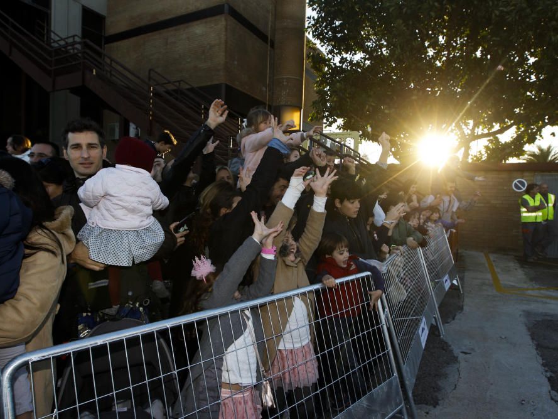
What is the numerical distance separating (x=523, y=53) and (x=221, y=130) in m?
8.38

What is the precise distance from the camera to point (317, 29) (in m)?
12.8

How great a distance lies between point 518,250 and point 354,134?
21.8 feet

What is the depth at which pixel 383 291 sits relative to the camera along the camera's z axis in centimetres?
282

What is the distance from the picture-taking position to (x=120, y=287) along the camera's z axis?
221cm

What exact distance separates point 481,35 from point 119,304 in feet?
40.1

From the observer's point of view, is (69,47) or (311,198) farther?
(69,47)

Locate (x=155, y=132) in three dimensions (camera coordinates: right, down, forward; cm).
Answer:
(-282, -174, 938)

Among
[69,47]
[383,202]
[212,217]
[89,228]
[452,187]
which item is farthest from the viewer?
[69,47]

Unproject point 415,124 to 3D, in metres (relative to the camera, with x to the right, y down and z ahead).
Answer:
(4.34, -2.70, 13.03)

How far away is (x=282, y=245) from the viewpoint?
9.03 ft

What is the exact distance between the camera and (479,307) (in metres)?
6.27

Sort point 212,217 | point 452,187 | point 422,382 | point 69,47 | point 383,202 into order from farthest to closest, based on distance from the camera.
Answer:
point 69,47
point 452,187
point 383,202
point 422,382
point 212,217

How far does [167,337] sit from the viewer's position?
2.17 metres

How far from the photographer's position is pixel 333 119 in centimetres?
1344

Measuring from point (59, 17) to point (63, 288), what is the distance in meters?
13.9

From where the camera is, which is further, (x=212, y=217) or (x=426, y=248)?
(x=426, y=248)

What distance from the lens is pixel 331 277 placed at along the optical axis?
2.42 m

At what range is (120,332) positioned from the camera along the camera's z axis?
56.5 inches

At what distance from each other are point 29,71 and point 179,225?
9726 millimetres

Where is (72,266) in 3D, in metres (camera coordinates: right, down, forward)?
(-1.09, 0.30, 2.18)

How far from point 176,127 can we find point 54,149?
4.69 metres

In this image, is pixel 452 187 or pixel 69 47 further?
pixel 69 47
